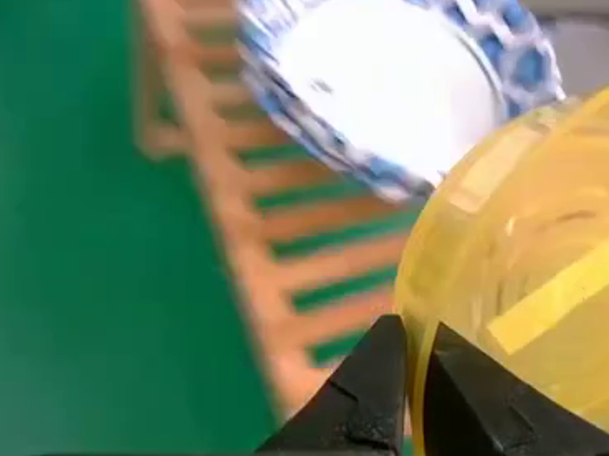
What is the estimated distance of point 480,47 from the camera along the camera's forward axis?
0.324 meters

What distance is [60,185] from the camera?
0.435 metres

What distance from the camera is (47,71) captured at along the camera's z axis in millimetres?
480

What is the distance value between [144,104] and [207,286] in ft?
0.461

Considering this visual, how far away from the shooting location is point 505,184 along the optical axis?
10.8 centimetres

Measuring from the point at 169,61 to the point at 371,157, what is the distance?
0.127 metres

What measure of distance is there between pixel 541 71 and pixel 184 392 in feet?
1.028

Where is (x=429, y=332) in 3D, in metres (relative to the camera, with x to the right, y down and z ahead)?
(0.022, 0.018, 0.091)

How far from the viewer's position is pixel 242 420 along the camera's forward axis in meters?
0.384

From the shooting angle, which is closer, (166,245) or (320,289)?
(320,289)

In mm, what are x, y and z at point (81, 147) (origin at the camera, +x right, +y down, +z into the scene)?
(-175, -63, 454)

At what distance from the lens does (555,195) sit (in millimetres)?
131

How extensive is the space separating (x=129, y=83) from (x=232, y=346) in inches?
9.87

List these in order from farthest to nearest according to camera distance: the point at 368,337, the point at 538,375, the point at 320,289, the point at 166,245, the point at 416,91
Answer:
the point at 166,245, the point at 416,91, the point at 320,289, the point at 538,375, the point at 368,337

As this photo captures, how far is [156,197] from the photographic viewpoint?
17.68 inches

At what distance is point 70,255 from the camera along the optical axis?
0.411 m

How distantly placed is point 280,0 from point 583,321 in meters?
0.220

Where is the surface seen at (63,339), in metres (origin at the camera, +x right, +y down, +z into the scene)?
(-0.162, 0.077, 0.383)

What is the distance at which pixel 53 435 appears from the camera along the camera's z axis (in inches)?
13.94

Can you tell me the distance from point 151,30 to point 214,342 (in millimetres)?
216

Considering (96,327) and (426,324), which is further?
(96,327)

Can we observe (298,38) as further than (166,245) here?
No

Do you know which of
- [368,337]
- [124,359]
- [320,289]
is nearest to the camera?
[368,337]
